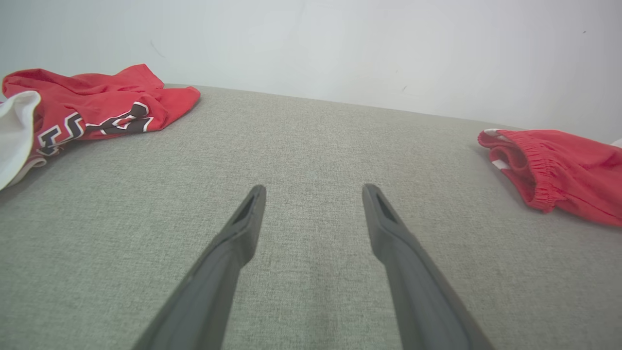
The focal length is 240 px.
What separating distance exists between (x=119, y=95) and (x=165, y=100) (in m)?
0.05

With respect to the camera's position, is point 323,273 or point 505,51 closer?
point 323,273

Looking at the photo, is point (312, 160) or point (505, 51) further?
point (505, 51)

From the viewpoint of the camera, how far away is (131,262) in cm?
15.4

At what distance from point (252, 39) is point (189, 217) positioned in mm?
484

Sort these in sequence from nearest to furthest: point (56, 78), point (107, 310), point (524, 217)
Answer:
point (107, 310)
point (524, 217)
point (56, 78)

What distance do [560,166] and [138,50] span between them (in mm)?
779

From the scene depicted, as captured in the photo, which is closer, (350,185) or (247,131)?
(350,185)

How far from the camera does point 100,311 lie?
13.3cm

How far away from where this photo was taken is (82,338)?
12.3 centimetres

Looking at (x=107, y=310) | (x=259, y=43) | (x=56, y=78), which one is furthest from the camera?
(x=259, y=43)

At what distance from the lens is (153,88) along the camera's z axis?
31.5 centimetres

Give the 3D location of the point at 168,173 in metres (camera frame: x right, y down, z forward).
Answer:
(-0.132, -0.011, 0.214)

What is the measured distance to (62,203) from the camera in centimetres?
18.0

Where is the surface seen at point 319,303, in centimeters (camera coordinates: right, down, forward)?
(0.6, 7.7, 15.1)

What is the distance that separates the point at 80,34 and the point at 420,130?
0.75m

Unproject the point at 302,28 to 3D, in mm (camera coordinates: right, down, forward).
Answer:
(-17, -343, 502)

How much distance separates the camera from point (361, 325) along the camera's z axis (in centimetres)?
14.5

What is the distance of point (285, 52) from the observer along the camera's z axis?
530 mm

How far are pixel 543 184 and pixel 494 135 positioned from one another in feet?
0.28

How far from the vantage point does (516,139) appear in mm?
254

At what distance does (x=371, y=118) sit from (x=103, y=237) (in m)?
0.35

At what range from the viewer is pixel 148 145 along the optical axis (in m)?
0.24
